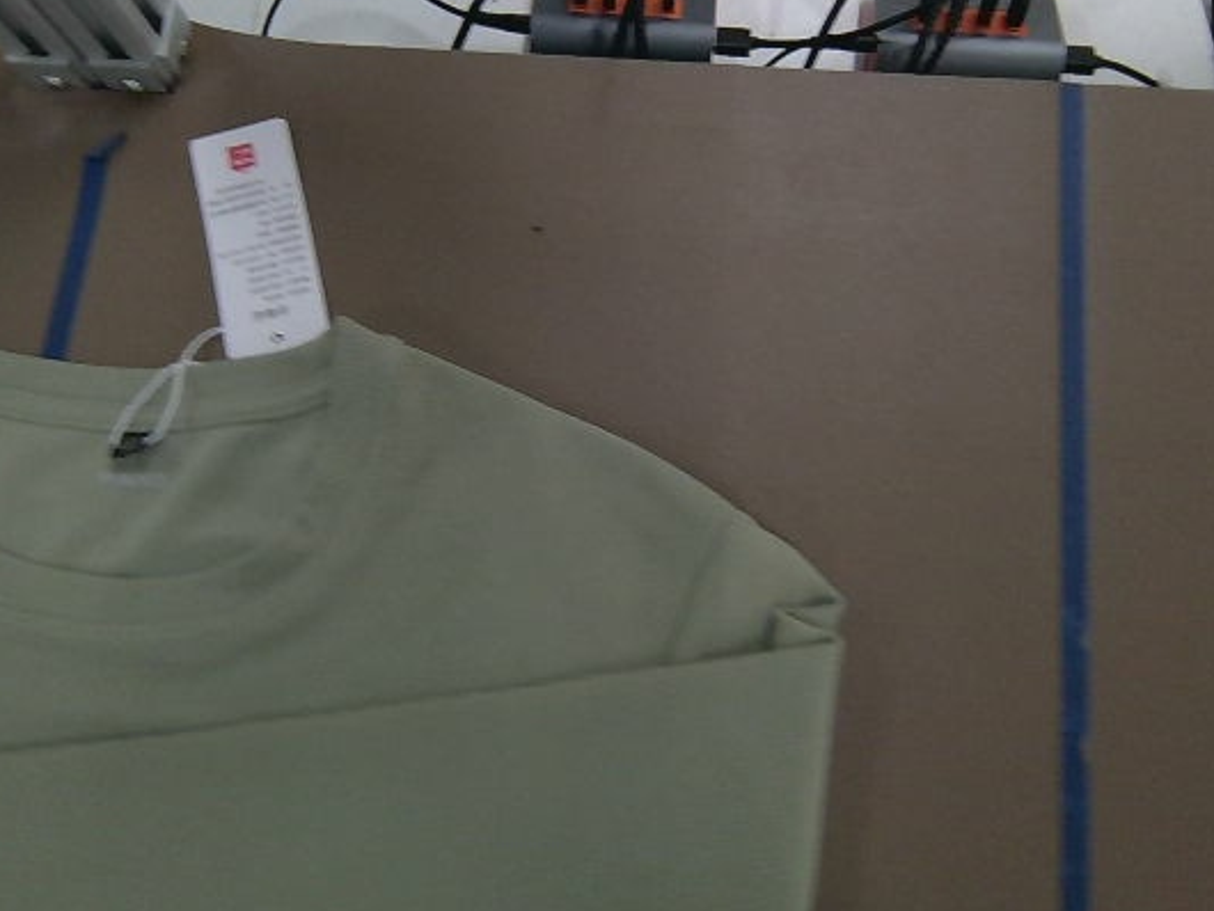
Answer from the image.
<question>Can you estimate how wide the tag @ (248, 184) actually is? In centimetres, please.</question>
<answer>4.1</answer>
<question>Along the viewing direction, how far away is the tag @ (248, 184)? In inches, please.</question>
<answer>17.1</answer>
